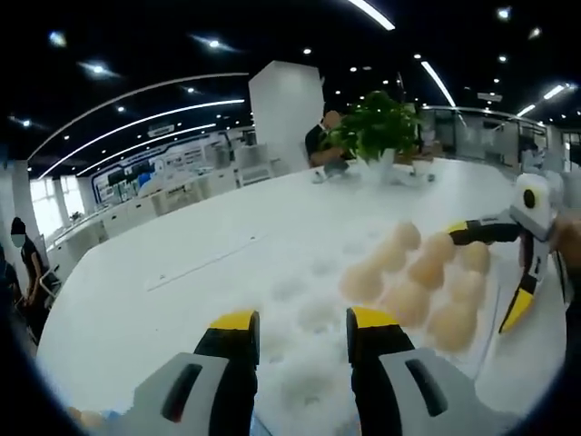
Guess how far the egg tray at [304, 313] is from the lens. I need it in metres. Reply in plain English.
The camera is separated from the egg tray at [304, 313] by 0.157 m.
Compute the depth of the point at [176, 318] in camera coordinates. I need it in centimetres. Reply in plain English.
The point at [176, 318] lies at roughly 19.2 cm from the camera.
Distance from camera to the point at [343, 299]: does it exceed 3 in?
yes
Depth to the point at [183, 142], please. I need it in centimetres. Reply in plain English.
In camera coordinates, the point at [183, 142] has a depth of 432.9 cm.
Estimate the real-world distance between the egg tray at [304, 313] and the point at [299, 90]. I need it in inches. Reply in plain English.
The estimated distance from the point at [299, 90] to the egg tray at [304, 313] is 142.5 in.
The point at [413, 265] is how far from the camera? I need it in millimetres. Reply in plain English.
The estimated depth of the point at [413, 265] from the camera is 170 mm.
